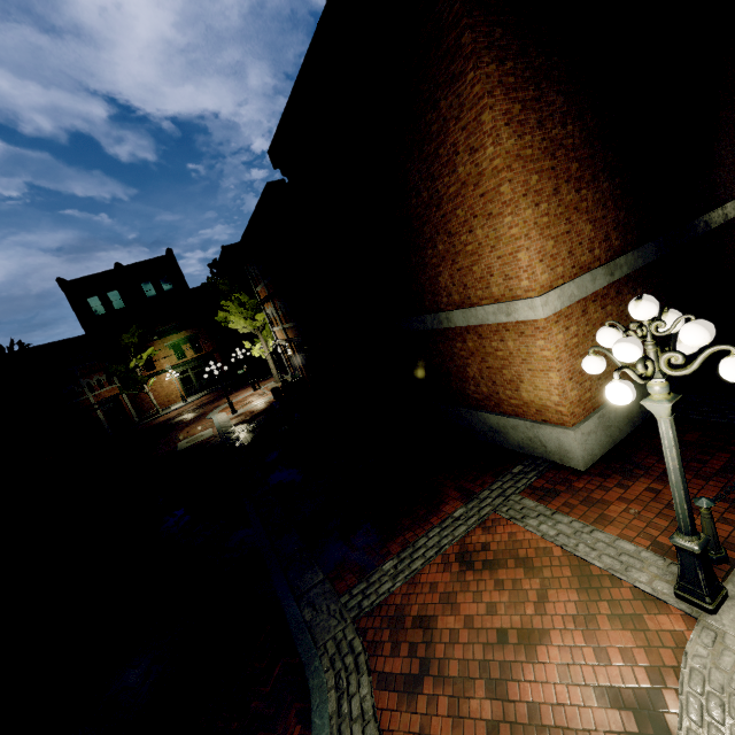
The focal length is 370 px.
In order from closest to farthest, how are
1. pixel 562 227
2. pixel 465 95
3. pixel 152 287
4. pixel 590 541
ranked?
pixel 590 541, pixel 465 95, pixel 562 227, pixel 152 287

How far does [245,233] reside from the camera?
2016 centimetres

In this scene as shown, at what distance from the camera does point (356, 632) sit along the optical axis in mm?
5520

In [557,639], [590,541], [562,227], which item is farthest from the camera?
[562,227]

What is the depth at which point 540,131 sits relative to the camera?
21.1 ft

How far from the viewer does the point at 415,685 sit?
461 centimetres

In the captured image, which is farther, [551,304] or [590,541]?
[551,304]

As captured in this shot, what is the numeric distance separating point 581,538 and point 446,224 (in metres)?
6.23

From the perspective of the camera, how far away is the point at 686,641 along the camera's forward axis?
401 cm

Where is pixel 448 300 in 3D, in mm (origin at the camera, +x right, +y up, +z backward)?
(1905, 1581, -8648)

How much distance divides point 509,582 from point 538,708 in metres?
1.54

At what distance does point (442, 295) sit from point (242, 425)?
15218mm

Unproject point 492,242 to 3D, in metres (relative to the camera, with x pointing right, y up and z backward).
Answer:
(2.35, 2.35, -6.92)

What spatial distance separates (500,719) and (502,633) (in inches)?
35.6

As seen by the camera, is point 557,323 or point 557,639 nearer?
point 557,639

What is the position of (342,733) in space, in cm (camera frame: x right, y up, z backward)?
(-29, -435, -437)

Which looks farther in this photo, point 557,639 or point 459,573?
point 459,573

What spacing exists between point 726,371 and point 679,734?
3373 mm

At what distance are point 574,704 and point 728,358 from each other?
3.83 m

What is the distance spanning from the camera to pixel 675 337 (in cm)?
385

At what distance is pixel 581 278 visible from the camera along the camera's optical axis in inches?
271

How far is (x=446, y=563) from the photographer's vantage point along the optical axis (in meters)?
6.18

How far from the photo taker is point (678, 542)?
416 cm
